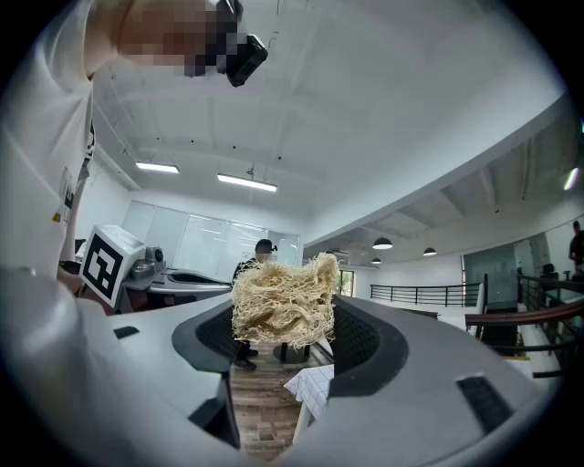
**Question:** At what distance from the camera does the surface at [295, 175] appear in metres? Roughly is fine. Tell me briefly.
**Answer:** The surface at [295, 175] sits about 3.3 m away.

**Question:** Give me the range from the camera to the surface at [244, 150]. In metres, please. Roughly is fine. Tell me briefly.
**Answer:** I'd estimate 2.8 m.

**Question:** What's the range from the camera to the surface at [204, 203] in metres? Roughly is fine. Tell me briefly.
**Answer:** It's 3.5 m away.

**Question:** the surface at [272, 172] further from lens than the surface at [392, 125]
True or false?
**Answer:** true

**Question:** Give me the depth of the surface at [172, 243]. In metres, please. Roughly is fine. Tell me briefly.
**Answer:** 3.0 m, roughly.

**Question:** I'd like the distance from the camera to the surface at [286, 251]. In metres, please. Roughly is fine. Tell me briefly.
**Answer:** Somewhere near 3.9 m.

